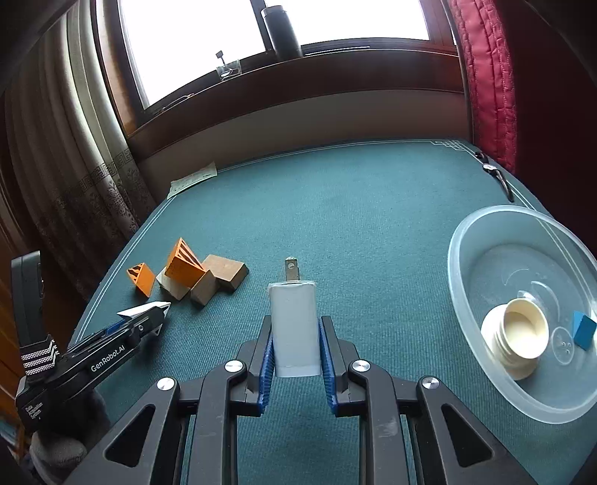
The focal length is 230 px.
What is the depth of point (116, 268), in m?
0.34
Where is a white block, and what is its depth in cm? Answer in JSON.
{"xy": [140, 310], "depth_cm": 18.9}
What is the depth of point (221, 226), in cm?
33.8
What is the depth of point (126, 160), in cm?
56.6
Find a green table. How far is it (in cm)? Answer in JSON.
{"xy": [373, 224], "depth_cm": 25.8}
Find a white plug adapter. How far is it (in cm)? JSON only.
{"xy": [294, 328], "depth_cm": 10.0}
